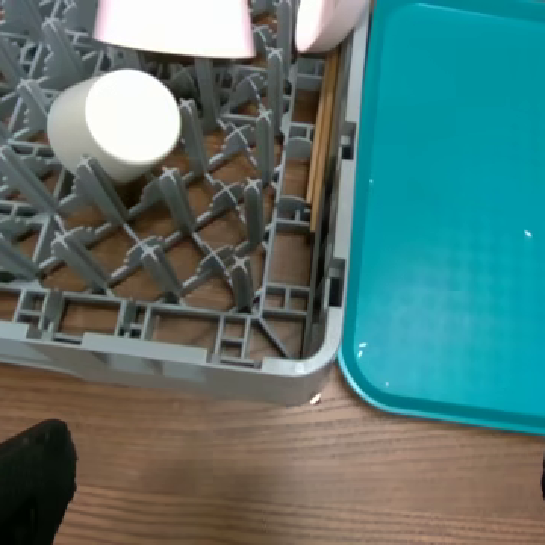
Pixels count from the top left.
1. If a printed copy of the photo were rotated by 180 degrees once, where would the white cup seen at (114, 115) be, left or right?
Right.
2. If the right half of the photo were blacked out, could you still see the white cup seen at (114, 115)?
Yes.
